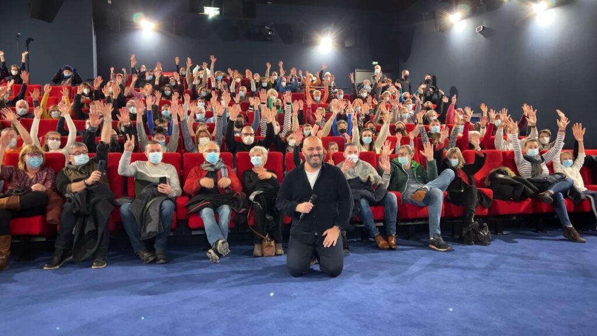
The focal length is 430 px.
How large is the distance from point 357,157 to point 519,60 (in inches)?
243

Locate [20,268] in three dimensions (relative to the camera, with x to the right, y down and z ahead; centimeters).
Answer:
(-190, 69, 297)

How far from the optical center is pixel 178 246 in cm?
368

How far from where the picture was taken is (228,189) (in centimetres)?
350

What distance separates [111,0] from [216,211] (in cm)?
967

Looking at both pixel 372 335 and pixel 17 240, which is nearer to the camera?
pixel 372 335

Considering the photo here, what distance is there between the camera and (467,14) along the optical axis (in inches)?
382

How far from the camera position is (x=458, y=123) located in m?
5.69

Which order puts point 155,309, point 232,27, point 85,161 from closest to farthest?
point 155,309 → point 85,161 → point 232,27

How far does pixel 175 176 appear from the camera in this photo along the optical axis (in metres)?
3.51

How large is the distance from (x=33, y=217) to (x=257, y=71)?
367 inches

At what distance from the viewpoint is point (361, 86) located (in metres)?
9.71

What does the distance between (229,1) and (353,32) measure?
3.61 metres

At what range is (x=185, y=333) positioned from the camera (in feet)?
6.08

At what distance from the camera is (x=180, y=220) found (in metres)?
3.46

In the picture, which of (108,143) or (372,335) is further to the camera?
(108,143)

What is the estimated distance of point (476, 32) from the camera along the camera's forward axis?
9414 millimetres

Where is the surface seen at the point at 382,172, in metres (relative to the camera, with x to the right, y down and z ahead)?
(0.75, 0.04, 3.89)

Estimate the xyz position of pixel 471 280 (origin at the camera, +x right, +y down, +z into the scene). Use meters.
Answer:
(1.05, 0.68, 2.62)

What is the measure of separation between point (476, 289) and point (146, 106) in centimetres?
514

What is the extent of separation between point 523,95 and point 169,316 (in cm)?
805

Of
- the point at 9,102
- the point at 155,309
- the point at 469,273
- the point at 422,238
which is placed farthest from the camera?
the point at 9,102

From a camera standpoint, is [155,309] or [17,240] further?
[17,240]
